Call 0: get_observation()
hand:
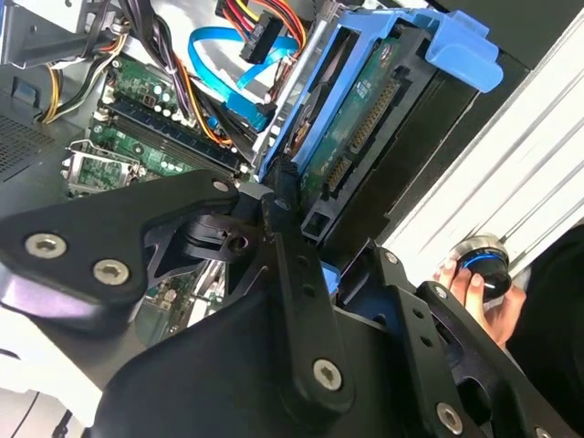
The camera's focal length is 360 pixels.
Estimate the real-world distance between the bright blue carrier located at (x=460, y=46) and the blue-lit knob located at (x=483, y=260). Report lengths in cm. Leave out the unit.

39.3

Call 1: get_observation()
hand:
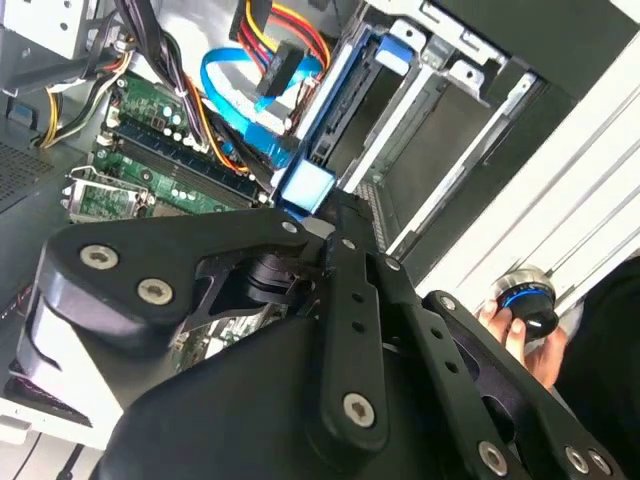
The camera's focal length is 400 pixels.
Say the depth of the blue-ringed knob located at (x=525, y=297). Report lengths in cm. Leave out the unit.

42.4

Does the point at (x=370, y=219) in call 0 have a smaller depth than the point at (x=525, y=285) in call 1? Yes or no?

Yes

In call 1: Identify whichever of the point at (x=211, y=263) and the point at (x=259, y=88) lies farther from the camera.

point at (x=259, y=88)

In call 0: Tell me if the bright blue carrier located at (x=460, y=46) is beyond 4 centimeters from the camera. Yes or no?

Yes

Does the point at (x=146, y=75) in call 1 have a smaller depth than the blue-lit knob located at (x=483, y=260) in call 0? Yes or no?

Yes

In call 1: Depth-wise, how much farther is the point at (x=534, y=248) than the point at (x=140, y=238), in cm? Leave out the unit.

35.0

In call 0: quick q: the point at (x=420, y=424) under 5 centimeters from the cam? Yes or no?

No

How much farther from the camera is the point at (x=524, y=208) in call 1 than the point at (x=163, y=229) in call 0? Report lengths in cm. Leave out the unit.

32.0

